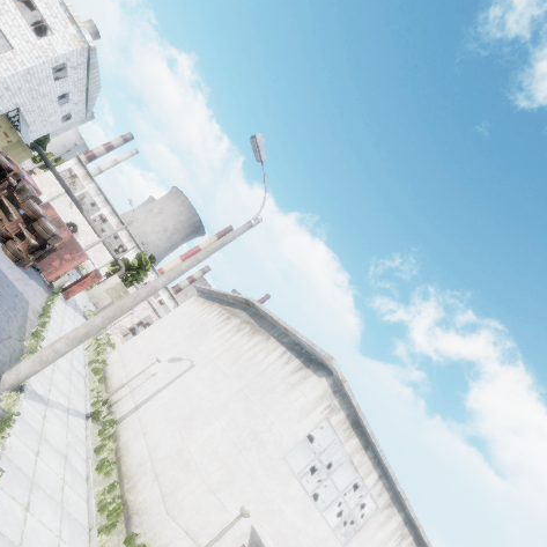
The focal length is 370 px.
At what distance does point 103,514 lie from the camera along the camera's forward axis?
32.3 ft

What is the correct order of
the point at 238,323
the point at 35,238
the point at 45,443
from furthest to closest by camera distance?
the point at 35,238
the point at 238,323
the point at 45,443

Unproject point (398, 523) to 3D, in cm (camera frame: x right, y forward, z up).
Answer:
(531, 1540, -1071)

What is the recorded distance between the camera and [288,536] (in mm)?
12727

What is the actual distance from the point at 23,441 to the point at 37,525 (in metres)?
2.38

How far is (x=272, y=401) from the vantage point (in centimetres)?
1270

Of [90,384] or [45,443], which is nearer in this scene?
[45,443]

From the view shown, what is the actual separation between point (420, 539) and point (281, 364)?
1067cm

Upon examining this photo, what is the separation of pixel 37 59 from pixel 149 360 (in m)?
19.9

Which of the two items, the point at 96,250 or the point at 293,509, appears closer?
the point at 293,509

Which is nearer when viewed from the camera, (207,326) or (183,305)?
(207,326)

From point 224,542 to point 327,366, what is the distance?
660cm

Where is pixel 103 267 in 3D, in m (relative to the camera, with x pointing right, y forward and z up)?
(-29.51, 63.73, 0.79)

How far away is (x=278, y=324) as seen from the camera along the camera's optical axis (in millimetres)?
16710

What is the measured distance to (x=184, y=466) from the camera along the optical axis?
11887 millimetres

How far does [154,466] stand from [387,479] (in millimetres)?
9223

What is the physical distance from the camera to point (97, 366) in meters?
21.5

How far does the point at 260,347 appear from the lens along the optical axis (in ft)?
53.3

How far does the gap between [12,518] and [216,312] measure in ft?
51.5

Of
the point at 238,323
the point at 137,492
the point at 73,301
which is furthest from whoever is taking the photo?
the point at 73,301

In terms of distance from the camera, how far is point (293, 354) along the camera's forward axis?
14.6 m

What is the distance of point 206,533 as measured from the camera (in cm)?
1120

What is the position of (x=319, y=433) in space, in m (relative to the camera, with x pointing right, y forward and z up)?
(3.14, 25.05, -11.07)
